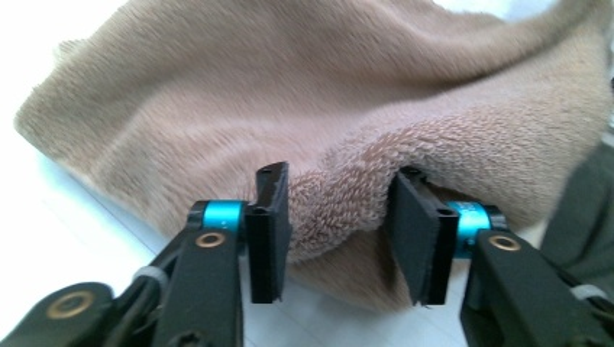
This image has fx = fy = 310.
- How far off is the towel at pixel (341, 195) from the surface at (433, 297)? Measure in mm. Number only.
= 42
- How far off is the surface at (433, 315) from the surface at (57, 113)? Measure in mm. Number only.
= 230
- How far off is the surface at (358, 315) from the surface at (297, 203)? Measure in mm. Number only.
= 70
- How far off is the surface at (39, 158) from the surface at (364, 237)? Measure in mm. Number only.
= 212
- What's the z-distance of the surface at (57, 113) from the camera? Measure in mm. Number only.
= 178
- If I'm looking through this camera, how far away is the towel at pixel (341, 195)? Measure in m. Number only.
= 0.107
